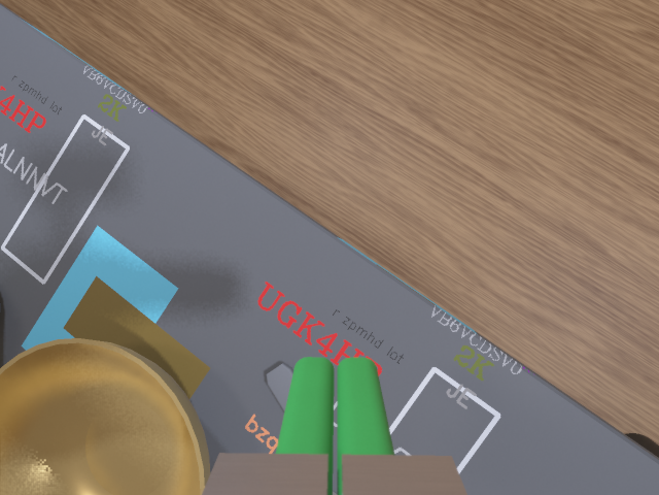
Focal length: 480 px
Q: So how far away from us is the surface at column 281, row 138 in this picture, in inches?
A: ~42.9 in
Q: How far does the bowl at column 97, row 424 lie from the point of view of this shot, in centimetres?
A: ~35.3 cm
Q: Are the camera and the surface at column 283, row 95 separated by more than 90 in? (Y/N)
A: N
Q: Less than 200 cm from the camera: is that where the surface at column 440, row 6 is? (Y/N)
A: Y
